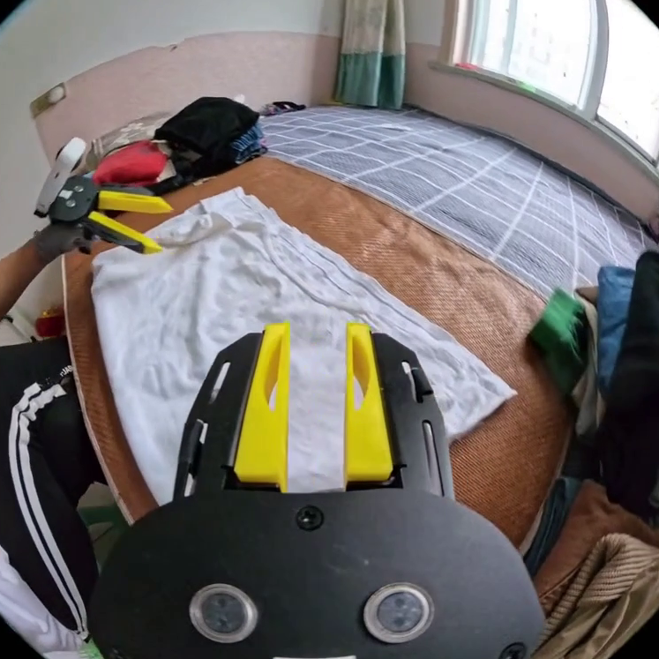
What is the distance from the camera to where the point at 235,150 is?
1.870 feet

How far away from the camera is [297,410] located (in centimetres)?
25.3

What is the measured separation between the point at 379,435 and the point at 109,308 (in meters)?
0.465

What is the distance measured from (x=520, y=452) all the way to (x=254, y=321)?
38.1cm

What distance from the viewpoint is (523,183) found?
2.310 feet

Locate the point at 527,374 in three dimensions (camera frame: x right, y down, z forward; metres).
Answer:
(0.276, 0.062, 0.279)

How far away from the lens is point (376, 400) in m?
0.079

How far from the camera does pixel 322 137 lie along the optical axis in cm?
81.0

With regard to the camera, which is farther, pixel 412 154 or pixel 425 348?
pixel 412 154

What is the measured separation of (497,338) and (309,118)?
1427 millimetres

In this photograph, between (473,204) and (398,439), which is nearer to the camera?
(398,439)

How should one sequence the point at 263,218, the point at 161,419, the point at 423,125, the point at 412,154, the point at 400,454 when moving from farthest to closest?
the point at 423,125 → the point at 412,154 → the point at 263,218 → the point at 161,419 → the point at 400,454

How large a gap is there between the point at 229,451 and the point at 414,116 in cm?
193.6

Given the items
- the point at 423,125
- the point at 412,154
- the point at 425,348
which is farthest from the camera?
the point at 423,125

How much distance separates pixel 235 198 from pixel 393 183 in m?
0.394

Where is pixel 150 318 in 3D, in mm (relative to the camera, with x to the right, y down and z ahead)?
(-270, -18, 317)

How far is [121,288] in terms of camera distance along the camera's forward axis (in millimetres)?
344

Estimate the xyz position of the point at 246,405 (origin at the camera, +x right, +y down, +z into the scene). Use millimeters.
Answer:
(-27, 25, 77)

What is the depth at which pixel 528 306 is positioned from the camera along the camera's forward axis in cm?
34.8

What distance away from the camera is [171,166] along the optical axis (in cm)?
51.6

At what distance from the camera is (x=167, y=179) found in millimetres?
518

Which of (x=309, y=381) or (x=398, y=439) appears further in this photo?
(x=309, y=381)

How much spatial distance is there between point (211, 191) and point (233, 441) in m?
0.663
